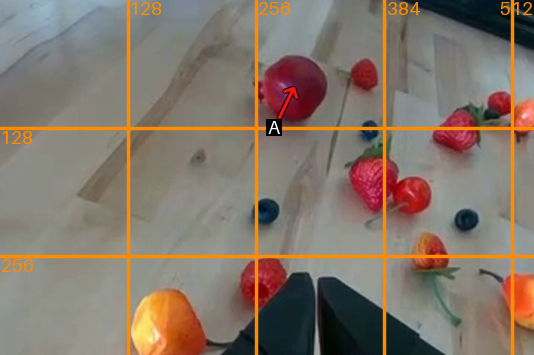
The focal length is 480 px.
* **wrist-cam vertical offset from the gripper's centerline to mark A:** 0.7 inches up.
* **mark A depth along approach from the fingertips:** 10.8 inches.
